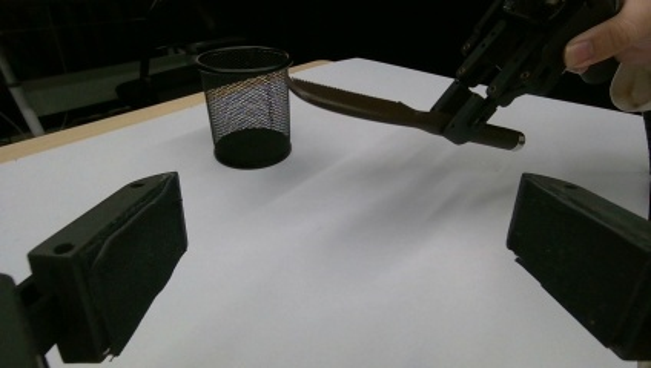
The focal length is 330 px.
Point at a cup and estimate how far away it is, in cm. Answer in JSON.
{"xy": [243, 71], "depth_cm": 27.7}
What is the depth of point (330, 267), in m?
0.23
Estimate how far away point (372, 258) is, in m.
0.24
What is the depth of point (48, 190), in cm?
29.8
